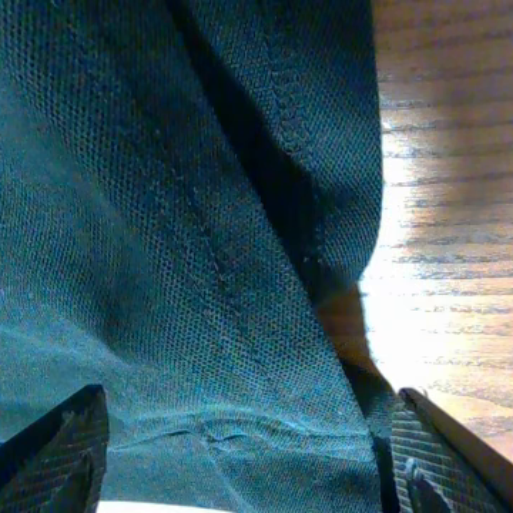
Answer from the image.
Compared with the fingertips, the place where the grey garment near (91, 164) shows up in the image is higher.
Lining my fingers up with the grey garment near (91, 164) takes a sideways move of 0.03 m left.
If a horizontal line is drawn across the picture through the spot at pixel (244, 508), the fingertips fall above it.
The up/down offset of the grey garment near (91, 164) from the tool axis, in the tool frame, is 0.05 m up.
